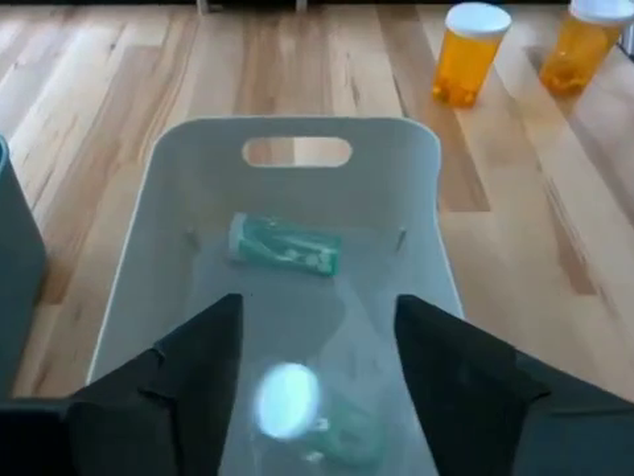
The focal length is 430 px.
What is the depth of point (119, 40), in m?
0.432
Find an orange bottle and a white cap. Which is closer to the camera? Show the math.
Orange bottle: at (580, 64), depth ≈ 35.3 cm
White cap: at (489, 24), depth ≈ 31.4 cm
Depths: 31.4 < 35.3
Answer: white cap
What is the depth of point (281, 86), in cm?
37.8
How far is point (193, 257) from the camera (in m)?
0.258
